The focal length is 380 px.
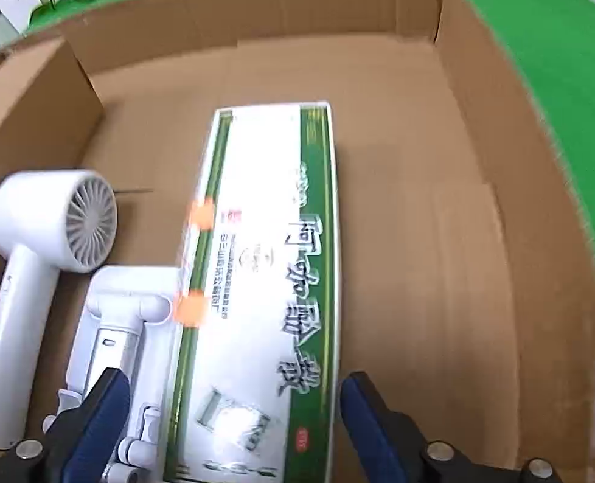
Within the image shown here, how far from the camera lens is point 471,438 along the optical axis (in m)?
0.124

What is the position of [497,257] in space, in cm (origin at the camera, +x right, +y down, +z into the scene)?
(9.9, 0.6, 16.5)

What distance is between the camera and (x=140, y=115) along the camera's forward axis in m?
0.251

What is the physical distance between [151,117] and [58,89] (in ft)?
0.241

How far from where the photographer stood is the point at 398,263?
0.166 metres

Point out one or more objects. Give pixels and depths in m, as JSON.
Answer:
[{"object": "white folding stand", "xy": [116, 340], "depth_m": 0.138}, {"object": "white hair dryer", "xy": [37, 272], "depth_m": 0.153}]

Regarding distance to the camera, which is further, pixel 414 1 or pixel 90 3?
pixel 90 3

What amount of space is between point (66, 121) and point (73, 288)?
0.419 feet

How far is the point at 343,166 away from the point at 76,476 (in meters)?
0.182

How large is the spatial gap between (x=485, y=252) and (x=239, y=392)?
0.131 m

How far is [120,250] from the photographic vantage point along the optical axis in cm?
18.6

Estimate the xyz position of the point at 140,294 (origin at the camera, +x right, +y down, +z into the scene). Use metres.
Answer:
(-0.065, 0.022, 0.146)

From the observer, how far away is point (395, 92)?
23.3 centimetres

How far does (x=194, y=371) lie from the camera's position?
0.396 feet

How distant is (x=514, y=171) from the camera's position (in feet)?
0.533

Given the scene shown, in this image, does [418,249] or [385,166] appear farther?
[385,166]

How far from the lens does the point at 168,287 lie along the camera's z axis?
14.8 centimetres

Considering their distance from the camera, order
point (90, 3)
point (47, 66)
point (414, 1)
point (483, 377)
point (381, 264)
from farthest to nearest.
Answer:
point (90, 3), point (414, 1), point (47, 66), point (381, 264), point (483, 377)
